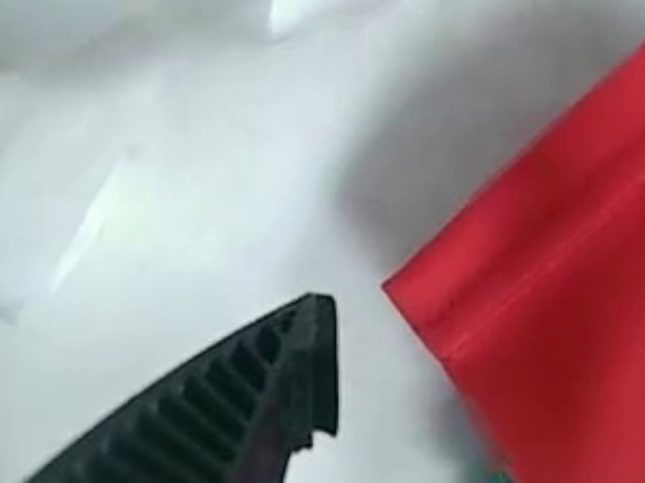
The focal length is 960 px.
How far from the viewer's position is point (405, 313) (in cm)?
16.1

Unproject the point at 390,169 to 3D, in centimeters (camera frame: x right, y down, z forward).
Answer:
(1.3, -1.4, 17.9)

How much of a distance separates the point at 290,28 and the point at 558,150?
0.056m

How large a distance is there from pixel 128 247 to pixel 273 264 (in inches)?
1.03

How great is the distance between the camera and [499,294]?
154 mm

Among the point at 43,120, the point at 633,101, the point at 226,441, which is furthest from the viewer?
the point at 43,120

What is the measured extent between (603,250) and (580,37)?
5.4cm

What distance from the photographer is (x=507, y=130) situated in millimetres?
181

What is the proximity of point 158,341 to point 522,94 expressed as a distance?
0.270 ft

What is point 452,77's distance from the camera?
7.01 inches

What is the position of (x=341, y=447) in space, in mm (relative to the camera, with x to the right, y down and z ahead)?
(4, 40, 187)

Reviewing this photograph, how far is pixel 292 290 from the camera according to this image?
0.180 meters

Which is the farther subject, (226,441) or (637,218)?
(637,218)

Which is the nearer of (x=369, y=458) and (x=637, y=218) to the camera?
(x=637, y=218)

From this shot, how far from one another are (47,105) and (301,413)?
7.8 centimetres

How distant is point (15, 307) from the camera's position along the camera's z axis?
174 millimetres

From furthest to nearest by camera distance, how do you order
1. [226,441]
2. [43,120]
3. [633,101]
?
[43,120] → [633,101] → [226,441]

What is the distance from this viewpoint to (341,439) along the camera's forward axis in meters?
0.187

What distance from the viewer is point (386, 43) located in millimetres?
175

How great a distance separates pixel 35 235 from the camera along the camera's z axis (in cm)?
17.2

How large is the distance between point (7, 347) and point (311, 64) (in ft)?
0.241

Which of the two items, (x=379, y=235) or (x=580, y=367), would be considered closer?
(x=580, y=367)

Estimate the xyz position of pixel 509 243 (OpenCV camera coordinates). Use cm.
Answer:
(3.0, 0.0, 15.2)
